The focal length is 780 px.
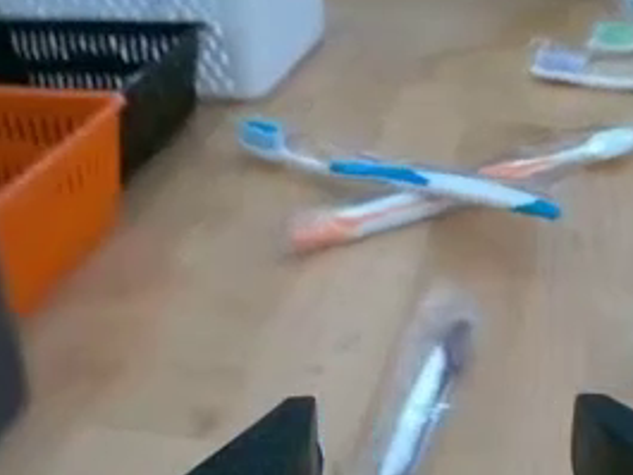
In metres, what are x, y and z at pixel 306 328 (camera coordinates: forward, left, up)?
(0.297, 0.003, -0.035)

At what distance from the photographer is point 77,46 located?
479 millimetres

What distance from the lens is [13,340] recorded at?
0.864 ft

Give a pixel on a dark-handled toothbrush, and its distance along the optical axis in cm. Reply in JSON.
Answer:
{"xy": [407, 411], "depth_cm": 25.3}

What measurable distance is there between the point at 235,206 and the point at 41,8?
0.201m

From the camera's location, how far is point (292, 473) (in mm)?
83

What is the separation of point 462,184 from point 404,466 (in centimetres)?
14.5

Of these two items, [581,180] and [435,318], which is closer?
[435,318]

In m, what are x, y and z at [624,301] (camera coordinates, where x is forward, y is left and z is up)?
(0.288, -0.118, -0.025)

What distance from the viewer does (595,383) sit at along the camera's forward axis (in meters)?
0.255

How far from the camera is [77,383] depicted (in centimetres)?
28.5

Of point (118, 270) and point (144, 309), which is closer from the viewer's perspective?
point (144, 309)

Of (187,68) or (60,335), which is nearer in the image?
(60,335)

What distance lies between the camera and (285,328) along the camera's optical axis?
0.298 m

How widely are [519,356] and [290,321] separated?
0.089m

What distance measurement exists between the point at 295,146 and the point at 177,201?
0.249 ft

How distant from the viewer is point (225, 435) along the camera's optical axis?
254 mm

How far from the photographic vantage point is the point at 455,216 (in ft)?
1.157
